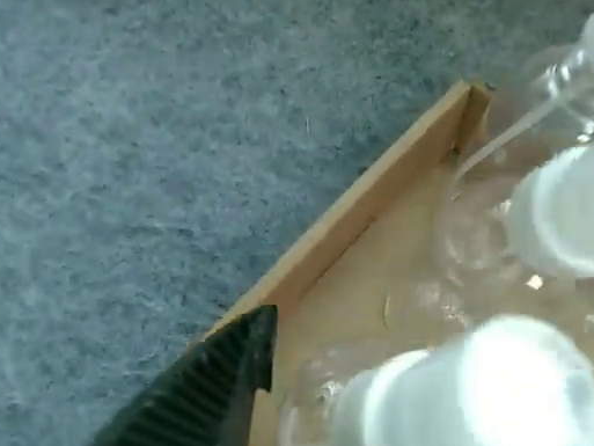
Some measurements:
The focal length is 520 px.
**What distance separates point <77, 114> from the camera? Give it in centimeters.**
23.8 centimeters

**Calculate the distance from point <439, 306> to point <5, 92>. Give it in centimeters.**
21.1 centimeters

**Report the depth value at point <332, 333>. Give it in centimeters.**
20.0 centimeters

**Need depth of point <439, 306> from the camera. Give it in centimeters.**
20.3 centimeters

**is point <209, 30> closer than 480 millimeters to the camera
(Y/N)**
Y

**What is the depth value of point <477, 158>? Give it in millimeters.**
175 millimeters

